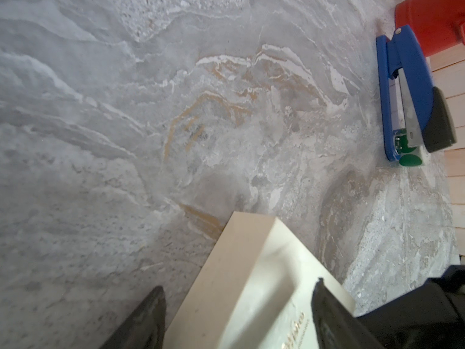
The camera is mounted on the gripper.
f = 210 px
(1) By how much should the gripper move forward to bring its tips level with the blue stapler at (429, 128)? Round it.
Solution: ~7 in.
(2) How do I reposition the tool tip sideways and up or down so it's aimed at the blue stapler? Round it.
Solution: Right by 9 in, then up by 1 in.
